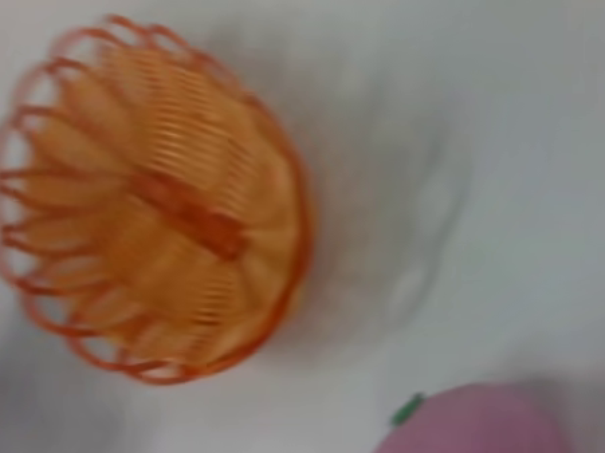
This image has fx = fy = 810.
In this image, the depth of the surface at (311, 358) is roughly 30 centimetres.
Of the surface at (55, 109) and the surface at (525, 158), the one with the larger depth is the surface at (55, 109).
Seen from the camera, the surface at (217, 353) lies at a depth of 30 centimetres.
The distance between the lens and the surface at (338, 353) is 30 centimetres.
Seen from the camera, the surface at (507, 270) lies at a depth of 27 centimetres.
